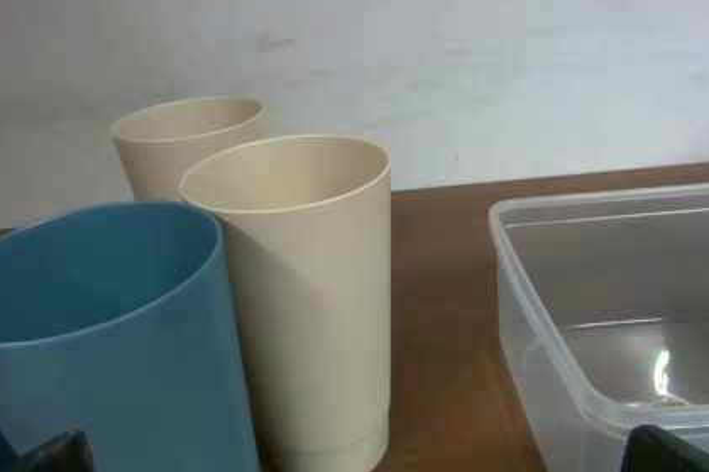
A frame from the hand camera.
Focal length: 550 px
Query: Across the image, toward the blue cup near (61, 349), which way does the container near (293, 192) need to go? Left or right?
Result: left
Query: To head to the container near (293, 192), should the blue cup near (61, 349) move down or up in the image?
Result: up
Query: Relative to where the blue cup near (61, 349) is, is the container near (293, 192) closer to the lens or farther from it?
Result: farther
